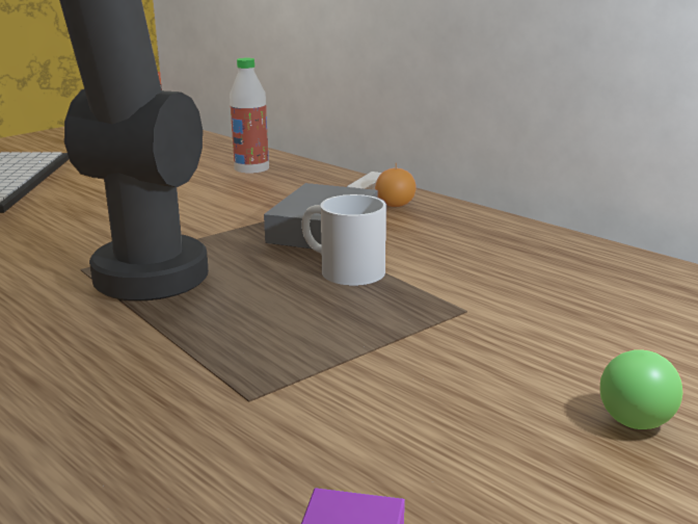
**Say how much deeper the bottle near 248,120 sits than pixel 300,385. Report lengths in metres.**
Approx. 0.613 m.

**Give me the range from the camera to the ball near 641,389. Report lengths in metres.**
Approx. 0.653 m.

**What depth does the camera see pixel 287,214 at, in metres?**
Approx. 1.070 m.

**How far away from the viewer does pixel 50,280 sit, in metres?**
Approx. 0.988 m.

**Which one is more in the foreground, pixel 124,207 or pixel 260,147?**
Pixel 124,207.

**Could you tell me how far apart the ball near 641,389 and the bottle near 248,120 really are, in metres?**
Approx. 0.896 m.

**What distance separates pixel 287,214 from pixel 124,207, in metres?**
Approx. 0.234 m.

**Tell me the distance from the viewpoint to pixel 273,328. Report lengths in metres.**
Approx. 0.862 m.

